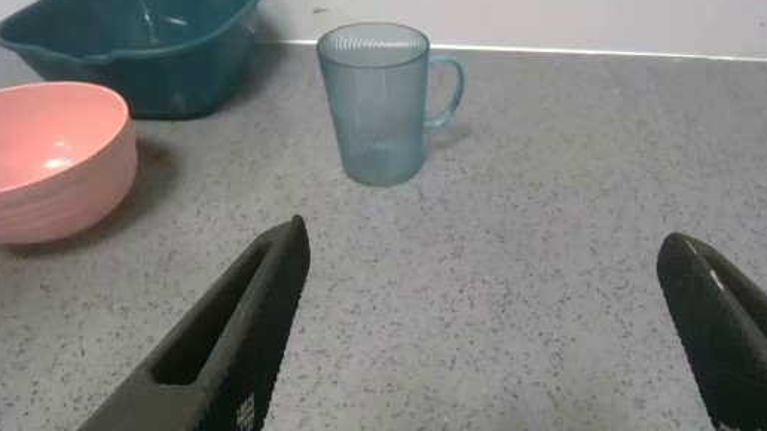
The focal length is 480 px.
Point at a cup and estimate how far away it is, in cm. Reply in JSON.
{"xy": [373, 52], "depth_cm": 40.8}
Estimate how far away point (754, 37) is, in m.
0.598
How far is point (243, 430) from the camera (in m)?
0.082
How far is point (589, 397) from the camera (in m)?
0.280
